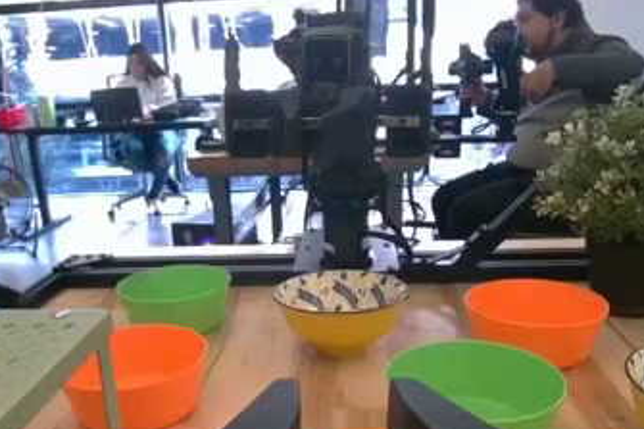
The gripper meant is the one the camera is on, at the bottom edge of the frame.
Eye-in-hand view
**Question:** Determine whether the green bowl at (493, 379) or the orange bowl at (160, 353) is closer to the gripper's fingertip. Tell me briefly.
**Answer:** The green bowl — that one's closer.

